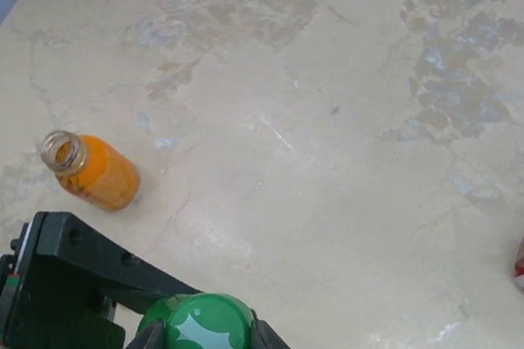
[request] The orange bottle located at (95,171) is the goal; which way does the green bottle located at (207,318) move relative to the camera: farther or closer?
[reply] Farther
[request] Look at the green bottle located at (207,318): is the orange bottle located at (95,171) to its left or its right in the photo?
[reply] Left
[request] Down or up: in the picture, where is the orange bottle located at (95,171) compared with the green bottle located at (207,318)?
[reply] Up
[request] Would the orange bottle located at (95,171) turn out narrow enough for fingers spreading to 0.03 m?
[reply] No
